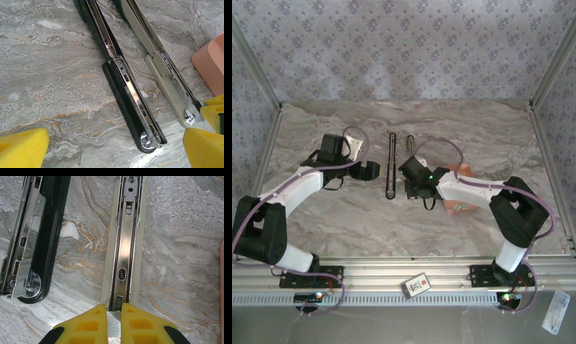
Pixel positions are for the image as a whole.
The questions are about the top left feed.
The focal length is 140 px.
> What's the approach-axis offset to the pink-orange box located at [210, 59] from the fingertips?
181 millimetres or so.
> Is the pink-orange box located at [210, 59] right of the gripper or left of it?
Should be right.
